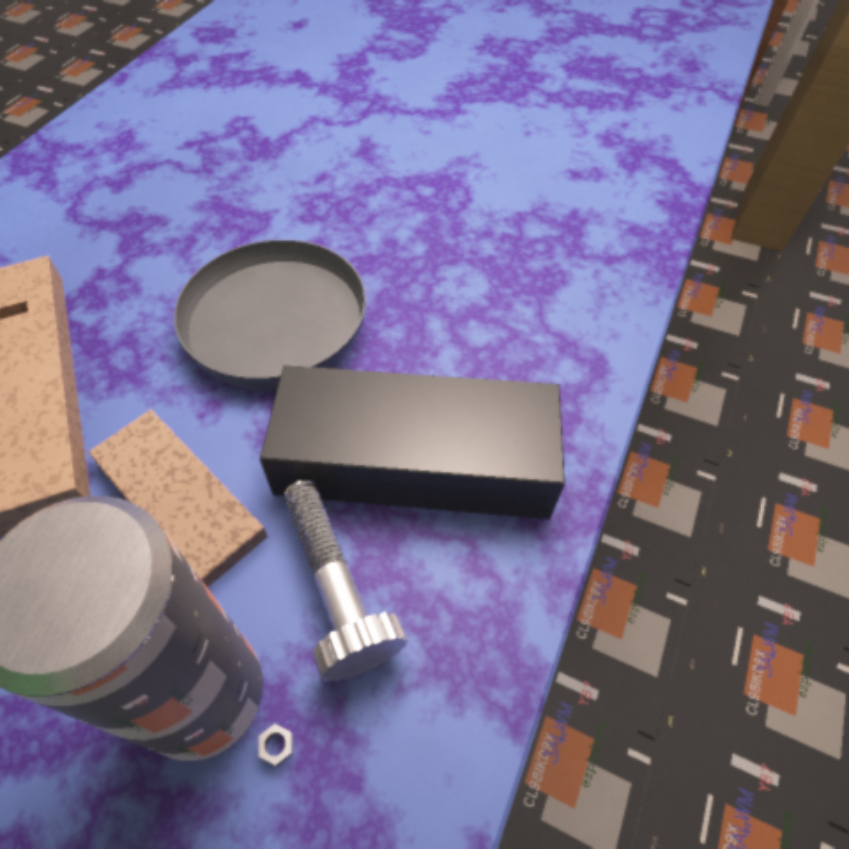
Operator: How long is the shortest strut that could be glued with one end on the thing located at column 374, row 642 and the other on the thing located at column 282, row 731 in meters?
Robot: Approx. 0.023 m
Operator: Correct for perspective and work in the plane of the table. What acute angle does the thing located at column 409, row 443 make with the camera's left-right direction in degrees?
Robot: Approx. 4°
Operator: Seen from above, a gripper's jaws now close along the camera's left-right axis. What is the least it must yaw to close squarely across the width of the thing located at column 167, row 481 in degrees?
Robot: Approx. 48°
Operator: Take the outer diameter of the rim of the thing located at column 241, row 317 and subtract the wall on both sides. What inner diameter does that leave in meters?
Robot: Approx. 0.112 m
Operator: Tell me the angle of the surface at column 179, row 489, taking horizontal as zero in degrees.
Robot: Approx. 0°
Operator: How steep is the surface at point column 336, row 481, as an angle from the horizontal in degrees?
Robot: Approx. 90°
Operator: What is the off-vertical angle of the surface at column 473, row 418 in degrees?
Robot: Approx. 90°
